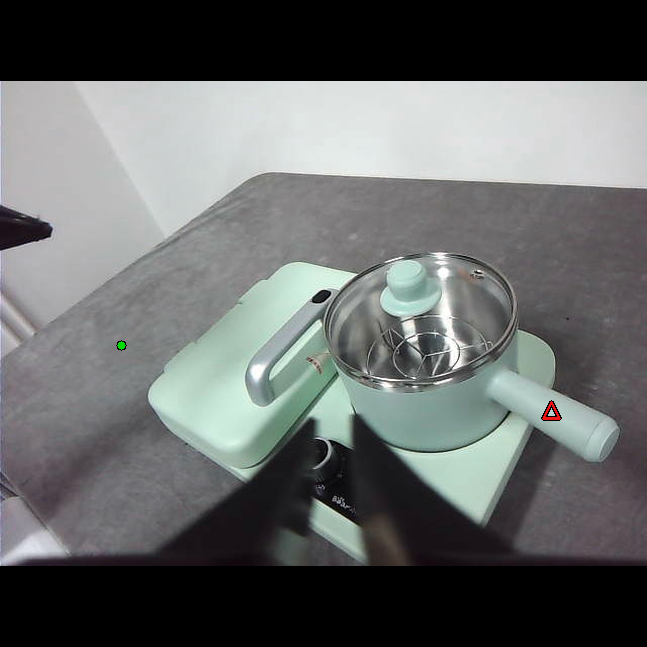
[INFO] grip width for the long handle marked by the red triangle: 28 mm.
